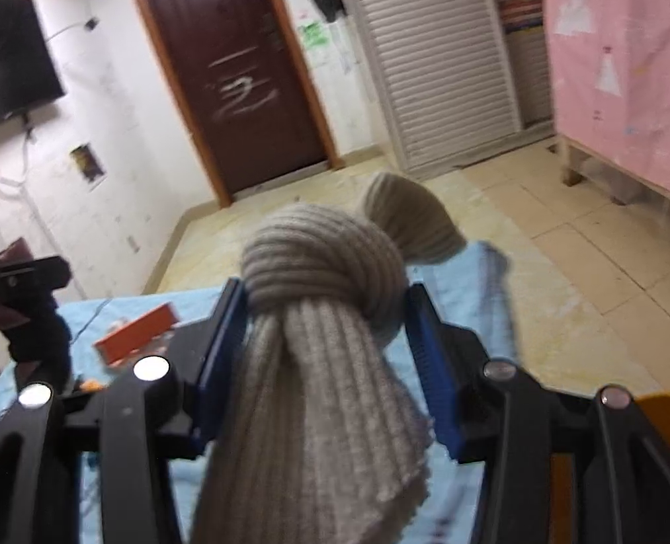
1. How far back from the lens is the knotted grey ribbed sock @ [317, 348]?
~0.11 meters
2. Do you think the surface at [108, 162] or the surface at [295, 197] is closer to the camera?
the surface at [108, 162]
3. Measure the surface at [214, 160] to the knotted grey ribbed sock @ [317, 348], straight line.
~2.81 meters
